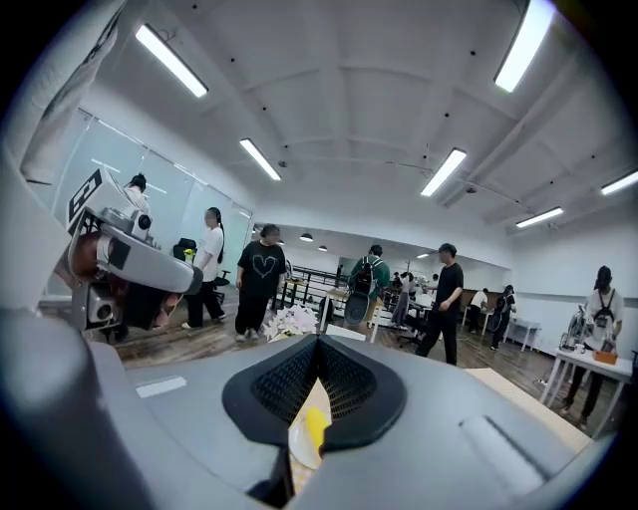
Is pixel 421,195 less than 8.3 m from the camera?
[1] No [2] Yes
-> [2] Yes
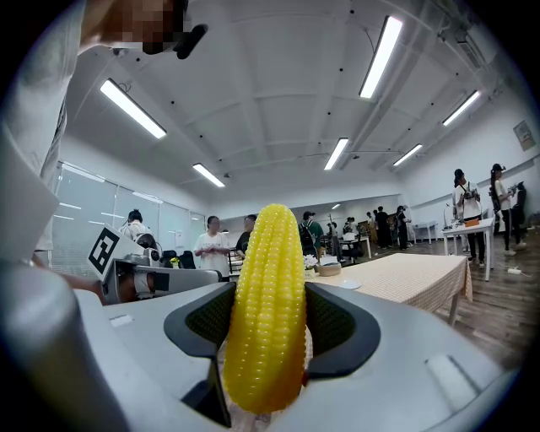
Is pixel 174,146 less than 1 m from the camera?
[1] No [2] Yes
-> [1] No
